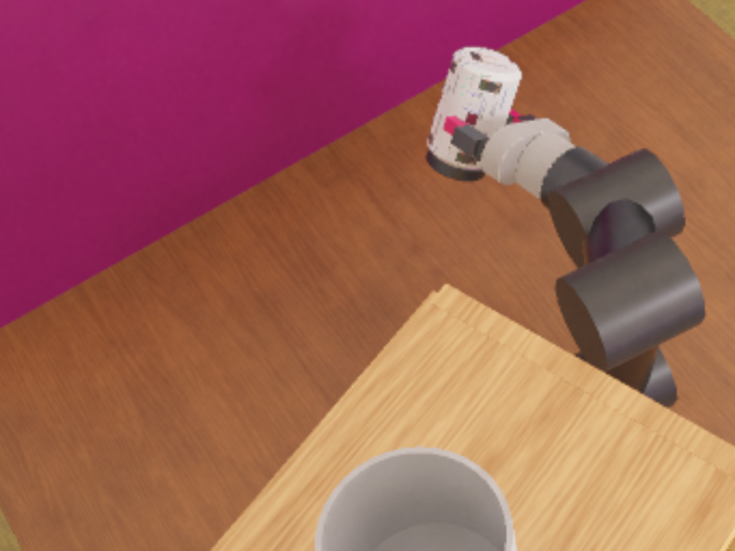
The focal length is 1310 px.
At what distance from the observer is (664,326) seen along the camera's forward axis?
3.735 feet

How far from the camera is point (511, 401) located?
72.2cm

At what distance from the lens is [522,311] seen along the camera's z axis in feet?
5.13

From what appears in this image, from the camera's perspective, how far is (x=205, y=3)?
1481 millimetres
